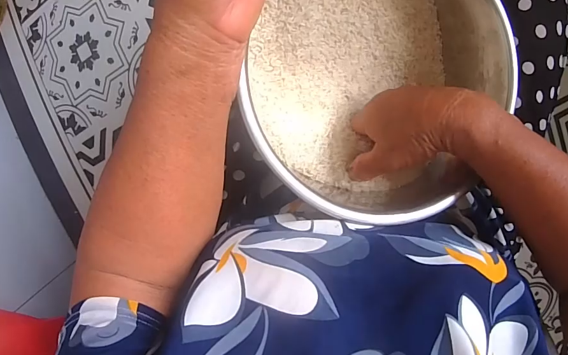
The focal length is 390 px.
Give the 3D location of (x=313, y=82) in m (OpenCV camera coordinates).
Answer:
(0.027, -0.085, 0.345)

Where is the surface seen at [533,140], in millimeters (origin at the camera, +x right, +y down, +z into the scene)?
(182, -26, 243)

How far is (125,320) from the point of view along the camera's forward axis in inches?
8.90

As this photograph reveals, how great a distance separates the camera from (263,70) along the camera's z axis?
1.080ft

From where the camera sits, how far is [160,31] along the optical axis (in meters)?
0.204

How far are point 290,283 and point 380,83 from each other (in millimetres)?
241

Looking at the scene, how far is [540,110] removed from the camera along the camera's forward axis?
326 mm

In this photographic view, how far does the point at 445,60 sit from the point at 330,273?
273 millimetres

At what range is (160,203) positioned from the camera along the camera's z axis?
23.9cm

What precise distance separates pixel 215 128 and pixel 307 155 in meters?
0.132

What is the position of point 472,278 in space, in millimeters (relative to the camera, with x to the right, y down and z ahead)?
(122, 66, 228)

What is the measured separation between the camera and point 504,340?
0.202 meters

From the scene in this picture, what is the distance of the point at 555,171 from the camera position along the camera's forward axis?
227mm

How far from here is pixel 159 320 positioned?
0.782 feet

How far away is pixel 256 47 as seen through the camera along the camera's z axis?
320 millimetres

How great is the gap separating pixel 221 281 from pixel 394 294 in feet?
0.350

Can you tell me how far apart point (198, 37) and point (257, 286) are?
14.9 cm

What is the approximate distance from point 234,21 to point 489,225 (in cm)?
31.3
